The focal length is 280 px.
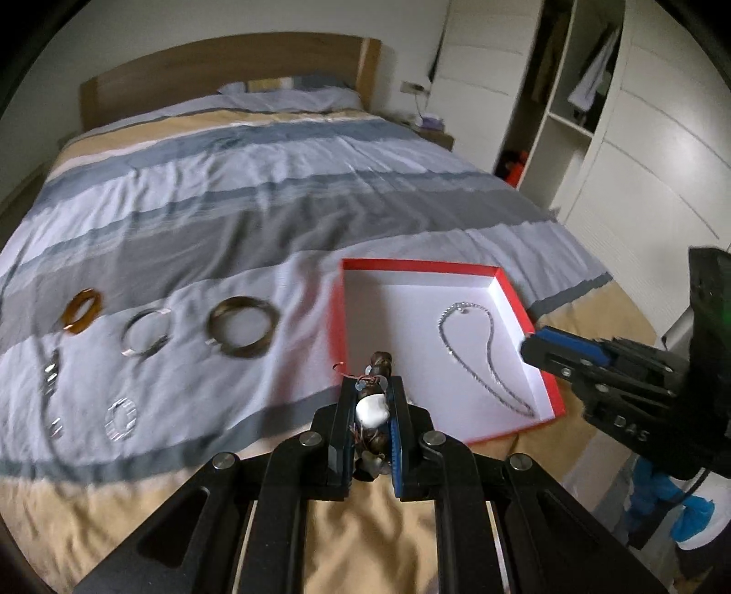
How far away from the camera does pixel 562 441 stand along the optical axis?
226mm

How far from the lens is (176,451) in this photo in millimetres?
168

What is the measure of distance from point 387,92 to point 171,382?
2046 mm

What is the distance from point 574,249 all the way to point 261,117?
49.44 inches

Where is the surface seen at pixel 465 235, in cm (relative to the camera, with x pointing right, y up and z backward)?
(15.8, 12.8, -44.3)

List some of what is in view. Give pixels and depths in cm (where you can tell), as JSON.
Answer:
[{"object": "bed", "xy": [228, 192], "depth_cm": 44.9}, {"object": "silver chain necklace", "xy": [484, 352]}, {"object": "beaded bracelet", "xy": [374, 402]}]

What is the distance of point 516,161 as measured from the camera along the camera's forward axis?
4.582 ft

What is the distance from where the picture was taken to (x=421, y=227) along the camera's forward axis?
432 millimetres

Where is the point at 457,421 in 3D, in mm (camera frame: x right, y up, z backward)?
(80, -102, -241)

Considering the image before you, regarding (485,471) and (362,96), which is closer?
(485,471)

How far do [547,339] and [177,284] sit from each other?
37.6 centimetres

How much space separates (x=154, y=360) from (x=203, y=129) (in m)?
1.042

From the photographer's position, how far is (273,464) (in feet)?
0.214

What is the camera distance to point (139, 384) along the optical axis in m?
0.195

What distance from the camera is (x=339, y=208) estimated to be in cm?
44.2

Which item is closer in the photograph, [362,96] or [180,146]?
[180,146]

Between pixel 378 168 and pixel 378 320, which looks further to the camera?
pixel 378 168

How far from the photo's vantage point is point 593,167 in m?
0.843
